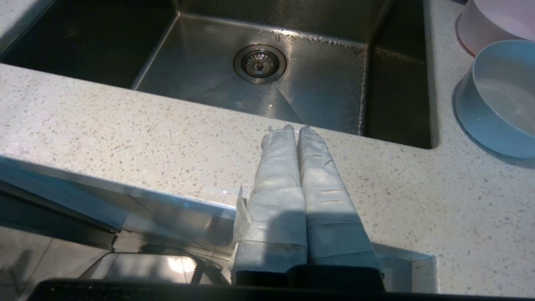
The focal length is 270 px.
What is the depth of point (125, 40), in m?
0.52
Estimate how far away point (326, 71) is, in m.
0.60
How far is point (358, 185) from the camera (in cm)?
24.9
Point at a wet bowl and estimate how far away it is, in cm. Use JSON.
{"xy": [495, 97], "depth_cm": 29.4}
